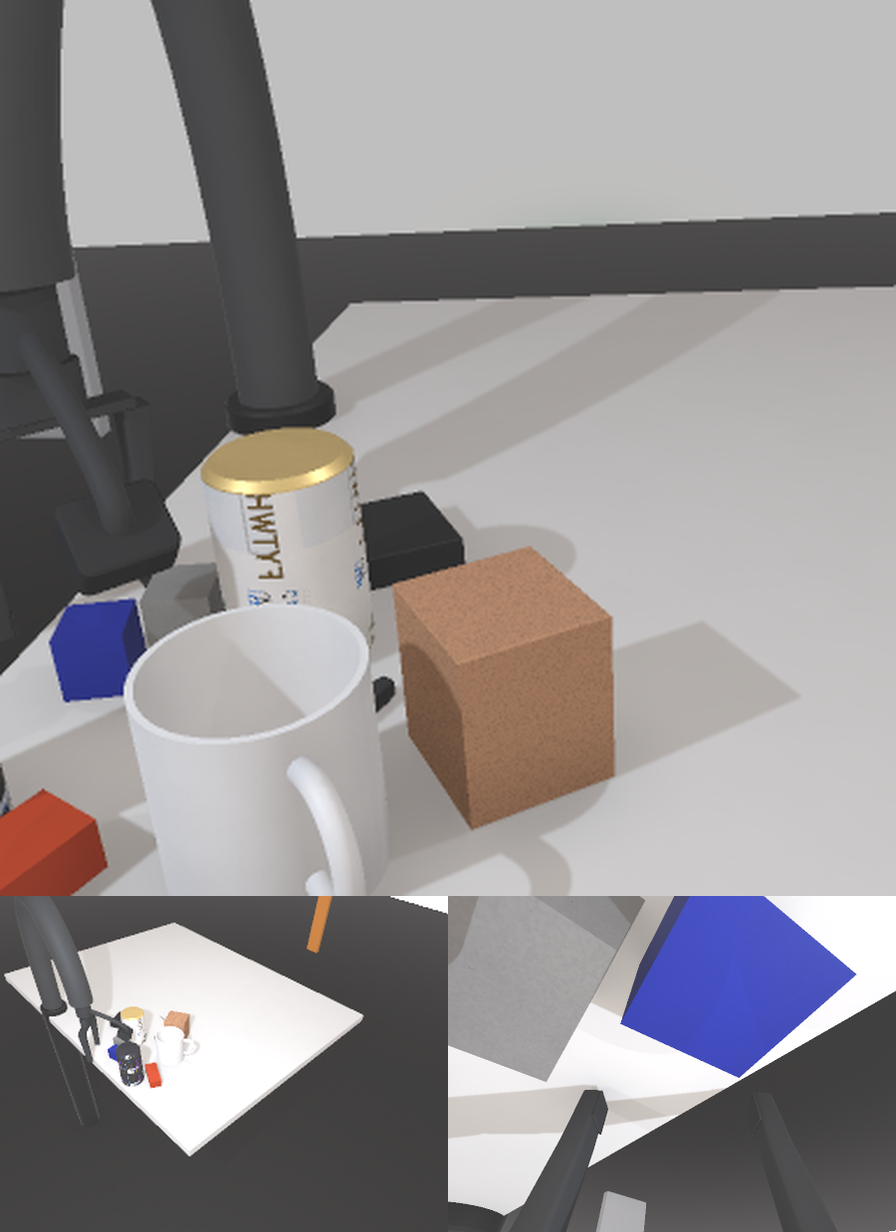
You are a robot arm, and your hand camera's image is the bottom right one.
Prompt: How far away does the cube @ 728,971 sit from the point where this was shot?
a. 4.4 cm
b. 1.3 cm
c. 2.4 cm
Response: a. 4.4 cm

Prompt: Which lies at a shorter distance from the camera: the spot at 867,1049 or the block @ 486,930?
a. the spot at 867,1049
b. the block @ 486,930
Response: b. the block @ 486,930

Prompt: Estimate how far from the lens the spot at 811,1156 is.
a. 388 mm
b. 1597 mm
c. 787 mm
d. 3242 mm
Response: b. 1597 mm

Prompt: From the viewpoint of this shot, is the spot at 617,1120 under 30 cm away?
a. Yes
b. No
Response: a. Yes

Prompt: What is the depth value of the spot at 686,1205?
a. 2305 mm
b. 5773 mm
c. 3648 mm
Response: a. 2305 mm

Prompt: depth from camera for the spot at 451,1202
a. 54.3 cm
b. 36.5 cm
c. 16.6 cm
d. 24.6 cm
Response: d. 24.6 cm

